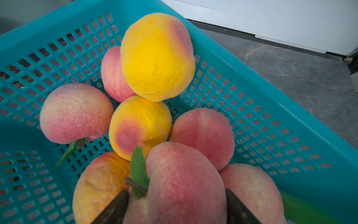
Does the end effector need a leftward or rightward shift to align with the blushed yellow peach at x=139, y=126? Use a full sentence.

In the photo, the blushed yellow peach at x=139, y=126 is found to the left of the gripper.

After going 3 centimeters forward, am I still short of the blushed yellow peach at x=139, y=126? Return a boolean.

true

